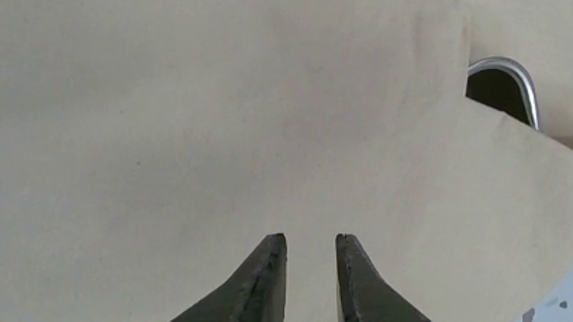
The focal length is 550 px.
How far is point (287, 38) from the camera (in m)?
0.242
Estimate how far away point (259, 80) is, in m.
0.246
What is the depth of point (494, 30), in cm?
29.3
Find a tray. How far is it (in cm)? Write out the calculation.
Pixel: (503, 68)
Opposite edges: (498, 110), (520, 65)
Span in the image = sqrt((520 - 498)**2 + (110 - 65)**2) = 50 px
Physical span ~ 2.4 cm
Depth = focal length * physical span / span in the image = 550 * 2.4 / 50 = 26.4 cm
